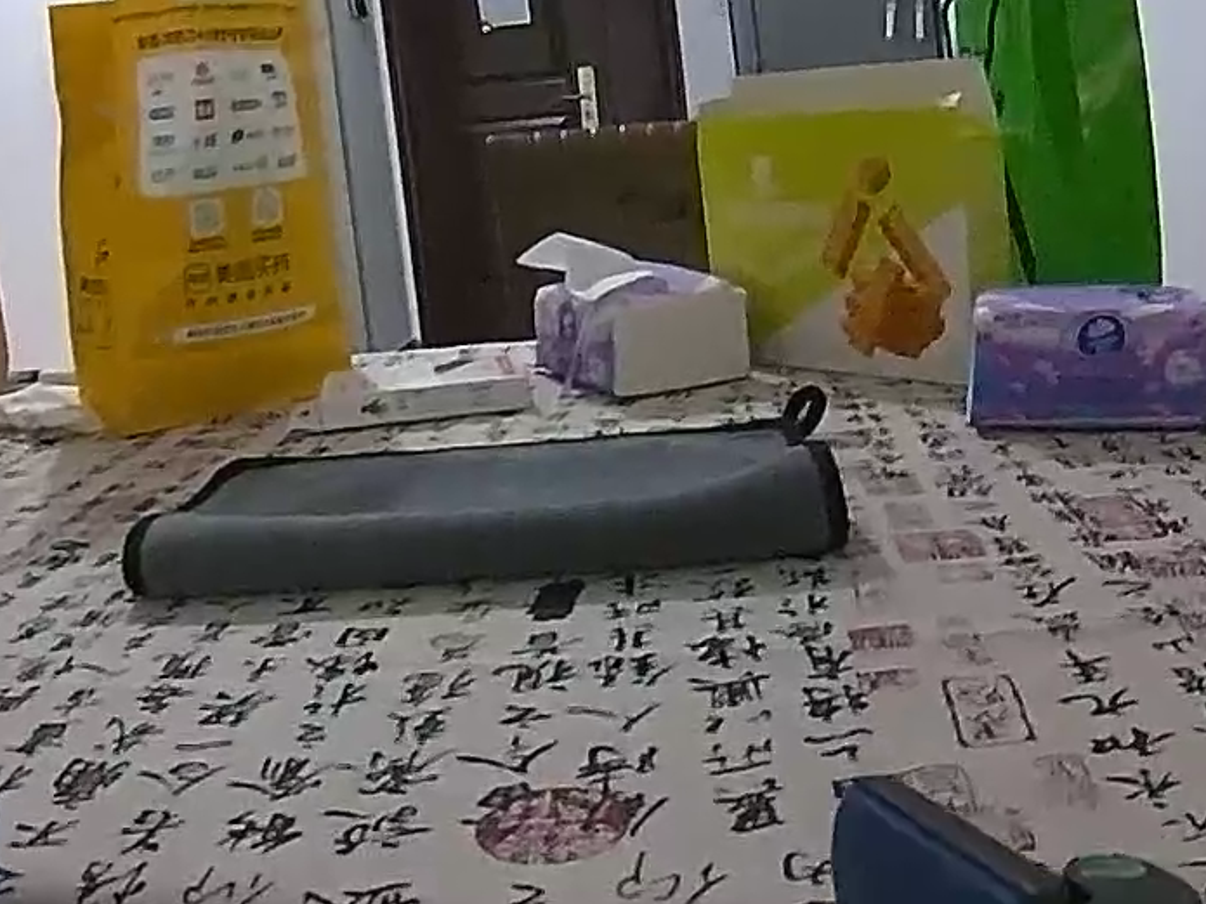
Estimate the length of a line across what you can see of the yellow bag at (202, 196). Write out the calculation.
True size ≈ 18.7 cm
Edge pixels: (62, 211), (327, 184)
Size in pixels = sqrt((327 - 62)^2 + (211 - 184)^2) = 266 px
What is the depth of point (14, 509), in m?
0.695
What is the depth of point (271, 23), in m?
0.826
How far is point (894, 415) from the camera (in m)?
0.672
